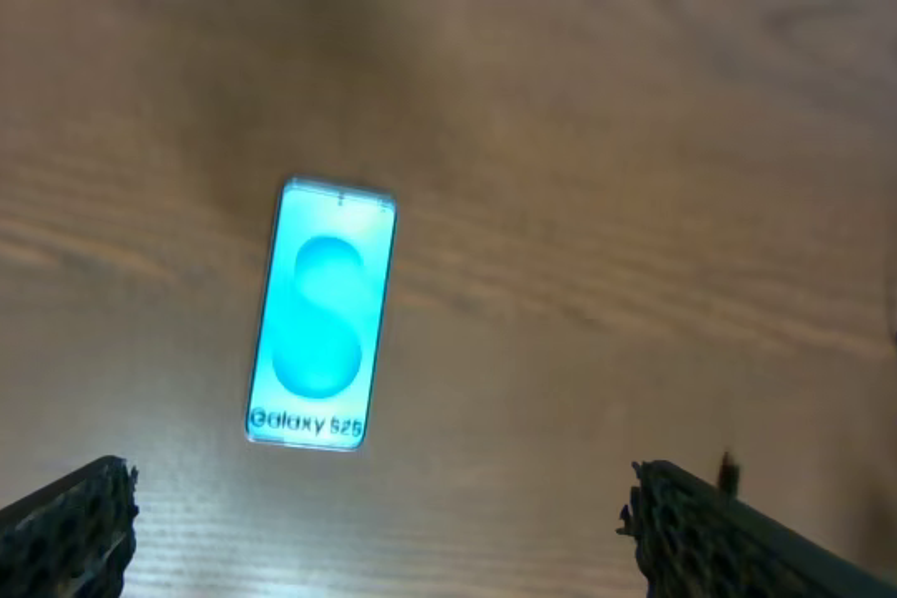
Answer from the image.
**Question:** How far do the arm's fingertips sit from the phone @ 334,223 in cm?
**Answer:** 23.1 cm

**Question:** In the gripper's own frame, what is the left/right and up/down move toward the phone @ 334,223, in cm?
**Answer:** 2.7 cm to the left / 2.5 cm down

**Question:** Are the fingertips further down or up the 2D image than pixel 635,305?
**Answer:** down

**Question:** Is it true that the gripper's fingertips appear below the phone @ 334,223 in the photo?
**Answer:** yes

